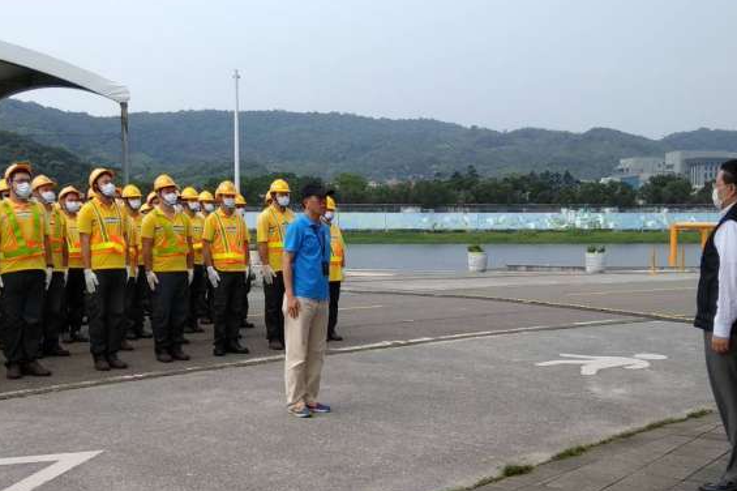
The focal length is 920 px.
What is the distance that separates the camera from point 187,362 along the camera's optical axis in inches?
430

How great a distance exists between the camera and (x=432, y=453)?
6.69 meters

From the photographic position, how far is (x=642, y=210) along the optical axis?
61.5m

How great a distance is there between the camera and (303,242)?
26.6ft

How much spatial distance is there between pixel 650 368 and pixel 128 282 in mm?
6845

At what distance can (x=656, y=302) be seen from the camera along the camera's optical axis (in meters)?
20.6

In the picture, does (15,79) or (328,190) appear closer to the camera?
(328,190)

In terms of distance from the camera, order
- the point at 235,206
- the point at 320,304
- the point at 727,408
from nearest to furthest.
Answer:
the point at 727,408 < the point at 320,304 < the point at 235,206

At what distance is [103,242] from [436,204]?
5645 centimetres

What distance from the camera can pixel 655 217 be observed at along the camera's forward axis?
55.2 m

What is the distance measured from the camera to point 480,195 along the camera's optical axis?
74.3 meters

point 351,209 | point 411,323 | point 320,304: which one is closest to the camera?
point 320,304

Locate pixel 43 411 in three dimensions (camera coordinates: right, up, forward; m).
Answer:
(-2.84, -1.45, 7.93)

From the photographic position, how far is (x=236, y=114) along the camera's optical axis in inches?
1506

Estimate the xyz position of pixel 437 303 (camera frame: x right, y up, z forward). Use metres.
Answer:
(1.45, -1.22, 19.33)

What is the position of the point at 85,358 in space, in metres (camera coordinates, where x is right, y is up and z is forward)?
(-3.53, -1.41, 11.35)

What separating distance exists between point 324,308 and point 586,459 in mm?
2692

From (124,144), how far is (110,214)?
401 cm

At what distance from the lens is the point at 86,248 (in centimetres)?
1028

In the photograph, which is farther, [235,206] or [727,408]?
[235,206]

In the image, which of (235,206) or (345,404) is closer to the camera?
(345,404)

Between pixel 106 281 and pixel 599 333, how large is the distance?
7618 mm

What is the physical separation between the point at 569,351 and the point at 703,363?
167cm
